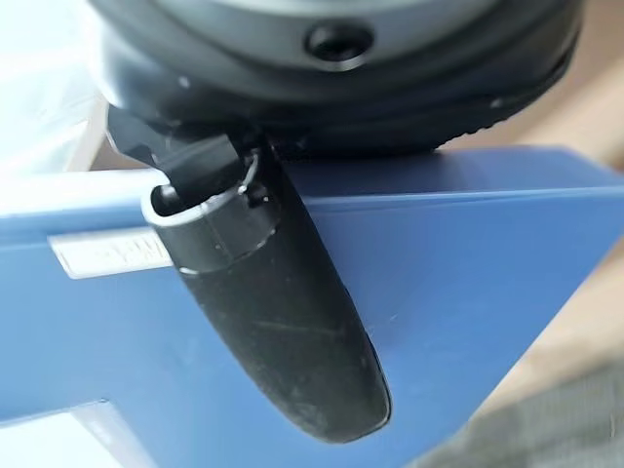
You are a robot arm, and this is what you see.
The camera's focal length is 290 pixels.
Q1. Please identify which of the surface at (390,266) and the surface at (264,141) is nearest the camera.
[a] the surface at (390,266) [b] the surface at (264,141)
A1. b

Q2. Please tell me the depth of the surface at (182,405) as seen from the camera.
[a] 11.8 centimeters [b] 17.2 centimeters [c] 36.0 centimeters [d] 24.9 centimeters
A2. a

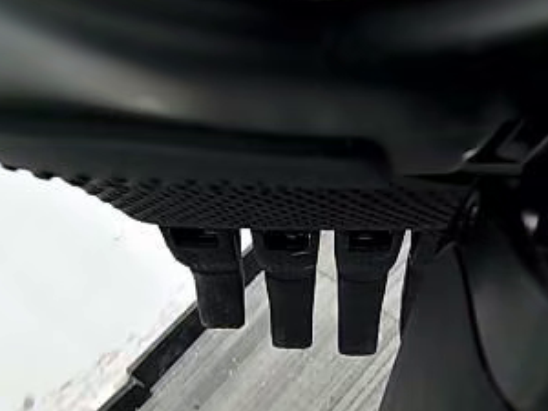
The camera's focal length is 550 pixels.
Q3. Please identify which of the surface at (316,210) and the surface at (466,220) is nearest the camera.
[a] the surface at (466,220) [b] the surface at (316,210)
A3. a

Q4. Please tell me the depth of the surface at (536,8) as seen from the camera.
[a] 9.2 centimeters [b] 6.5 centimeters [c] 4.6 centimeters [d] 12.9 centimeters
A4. c

